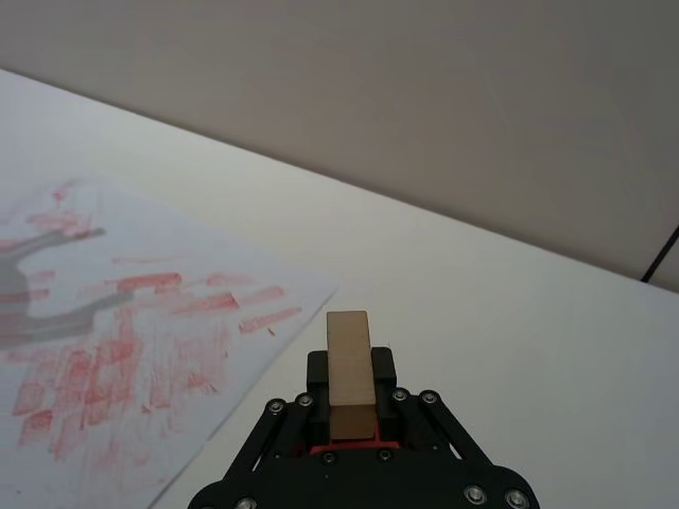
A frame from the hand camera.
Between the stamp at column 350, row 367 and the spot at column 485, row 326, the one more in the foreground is the stamp at column 350, row 367.
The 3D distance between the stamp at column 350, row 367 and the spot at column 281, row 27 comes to 32.2 cm.
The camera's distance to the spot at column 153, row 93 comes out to 49.1 cm.
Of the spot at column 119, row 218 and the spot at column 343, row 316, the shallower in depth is the spot at column 343, row 316.
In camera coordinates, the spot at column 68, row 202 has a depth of 36.1 cm.
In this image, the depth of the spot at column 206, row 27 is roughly 40.3 cm.
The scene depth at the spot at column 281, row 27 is 36.3 cm.
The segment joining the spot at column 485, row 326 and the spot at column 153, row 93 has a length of 44.9 cm.
